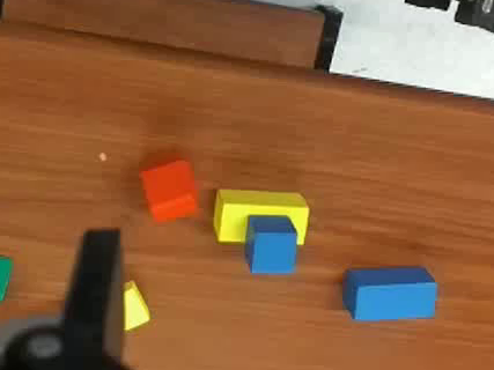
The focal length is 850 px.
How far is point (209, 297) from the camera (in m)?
0.636
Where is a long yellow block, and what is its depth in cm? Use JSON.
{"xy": [241, 204], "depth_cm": 57.7}
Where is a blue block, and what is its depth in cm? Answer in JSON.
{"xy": [384, 293], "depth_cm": 61.7}
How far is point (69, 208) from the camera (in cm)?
59.4
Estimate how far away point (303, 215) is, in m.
0.581
